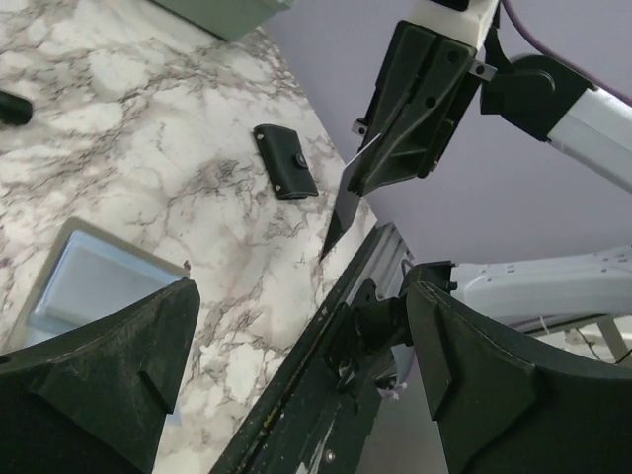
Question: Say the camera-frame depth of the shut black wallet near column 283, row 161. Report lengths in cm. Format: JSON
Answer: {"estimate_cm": 51.8}

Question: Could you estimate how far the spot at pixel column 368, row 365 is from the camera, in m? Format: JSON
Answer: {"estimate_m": 0.512}

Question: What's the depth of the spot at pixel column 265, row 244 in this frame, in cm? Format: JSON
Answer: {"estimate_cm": 45.6}

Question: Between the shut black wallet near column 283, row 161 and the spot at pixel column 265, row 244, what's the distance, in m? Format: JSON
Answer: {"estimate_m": 0.128}

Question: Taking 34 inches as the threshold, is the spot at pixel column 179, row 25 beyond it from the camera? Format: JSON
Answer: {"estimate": false}

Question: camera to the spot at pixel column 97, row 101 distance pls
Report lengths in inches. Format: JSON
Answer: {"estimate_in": 13.5}

